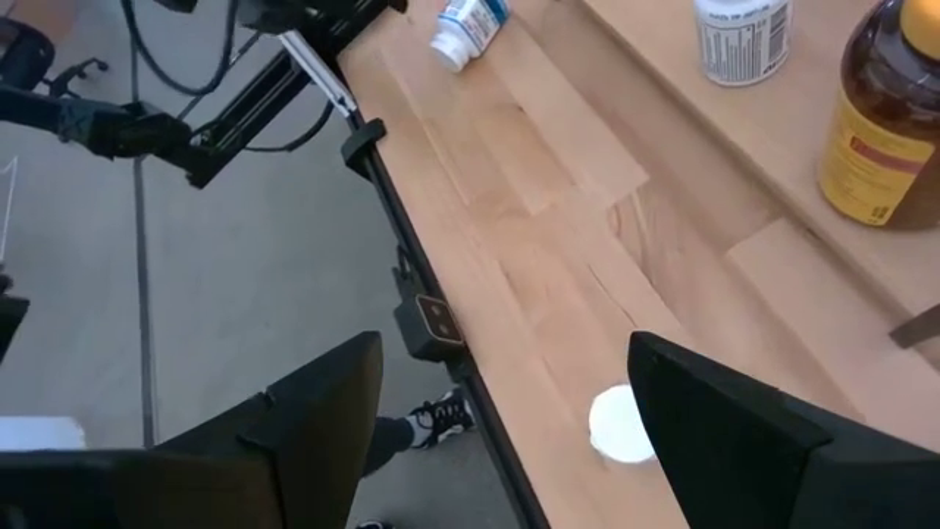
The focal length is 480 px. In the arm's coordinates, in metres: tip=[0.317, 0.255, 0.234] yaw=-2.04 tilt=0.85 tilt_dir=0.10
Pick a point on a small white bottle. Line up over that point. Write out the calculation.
Small white bottle: pixel (622, 423)
Where the gripper would land: (685, 404)
Error right in the image ≈ -0.020 m
Error up in the image ≈ -0.012 m
Image right, in the arm's axes = (cos(yaw), sin(yaw)) = (cos(-2.04), sin(-2.04)) = (-0.452, -0.892)
Image up, in the arm's axes = (-sin(yaw), cos(yaw)) = (0.892, -0.452)
Move = error right · image right + error up · image up = -0.020 · (-0.452, -0.892) + (-0.012) · (0.892, -0.452) = (-0.002, 0.023) m
Goal = tip + move = (0.317, 0.255) + (-0.002, 0.023) = (0.315, 0.278) m
Length of the move = √((-0.002)² + 0.023²) = 0.023 m
Lined up to begin with (within 0.02 m)? 0.023 ≥ 0.02, so no
